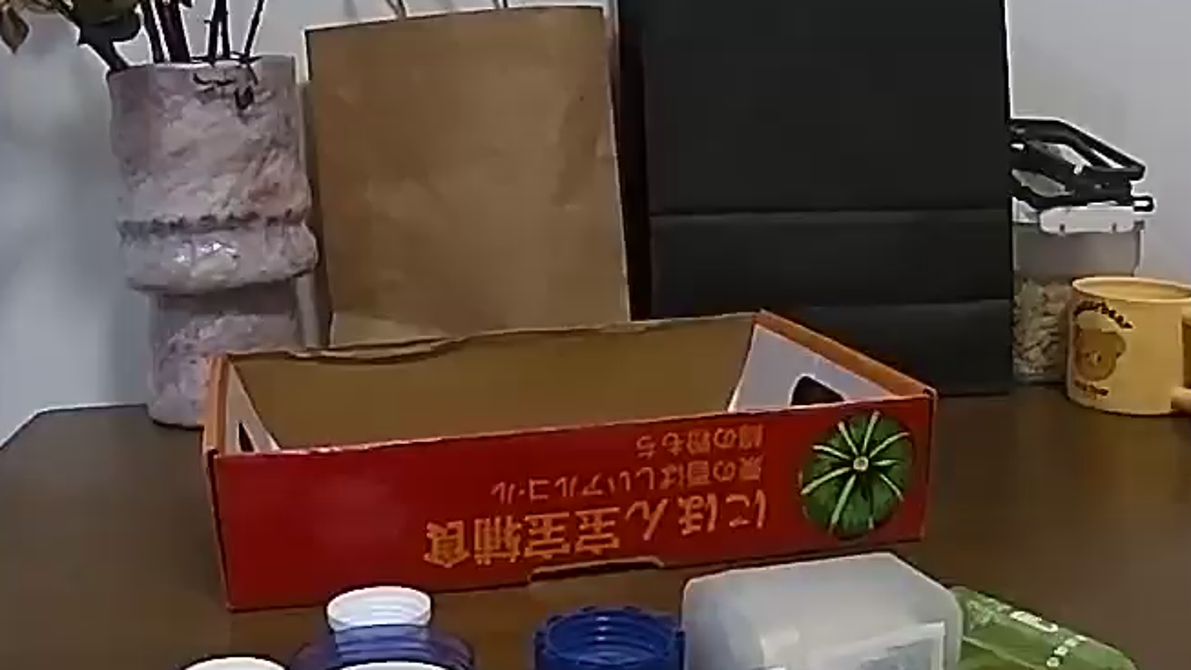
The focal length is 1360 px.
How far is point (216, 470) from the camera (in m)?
0.565
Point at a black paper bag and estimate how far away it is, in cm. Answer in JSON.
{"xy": [812, 108], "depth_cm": 84.4}
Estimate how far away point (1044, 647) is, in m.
0.419
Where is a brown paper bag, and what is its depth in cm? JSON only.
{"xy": [467, 198], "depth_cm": 90.8}
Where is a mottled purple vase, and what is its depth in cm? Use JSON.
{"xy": [214, 181], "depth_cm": 85.1}
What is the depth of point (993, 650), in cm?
43.5
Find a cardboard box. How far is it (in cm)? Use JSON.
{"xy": [476, 462], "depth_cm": 57.5}
